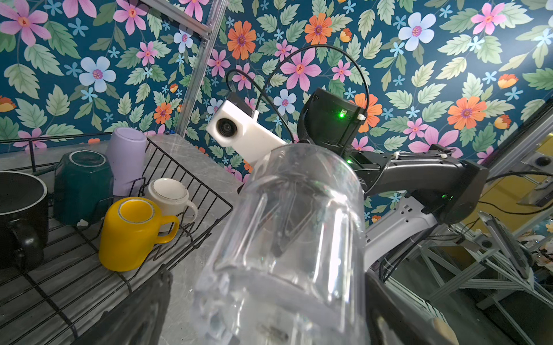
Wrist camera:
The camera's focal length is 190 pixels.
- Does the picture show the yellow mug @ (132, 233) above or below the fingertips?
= above
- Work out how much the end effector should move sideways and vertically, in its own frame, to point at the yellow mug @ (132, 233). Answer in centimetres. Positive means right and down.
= [-19.9, 11.8]
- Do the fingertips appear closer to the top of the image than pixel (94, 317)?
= yes
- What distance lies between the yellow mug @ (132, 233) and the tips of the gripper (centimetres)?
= 28.5
